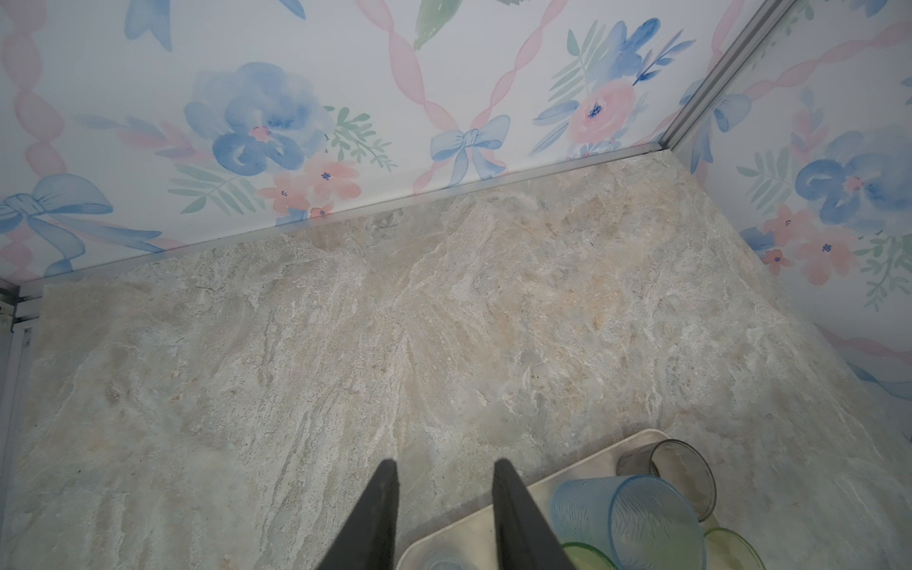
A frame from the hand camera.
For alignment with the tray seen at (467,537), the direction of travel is right.
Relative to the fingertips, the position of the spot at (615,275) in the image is higher.
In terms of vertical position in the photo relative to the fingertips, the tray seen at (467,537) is further down.
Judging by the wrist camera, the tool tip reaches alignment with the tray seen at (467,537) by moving down.
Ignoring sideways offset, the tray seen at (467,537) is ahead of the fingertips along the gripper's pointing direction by 142 mm.
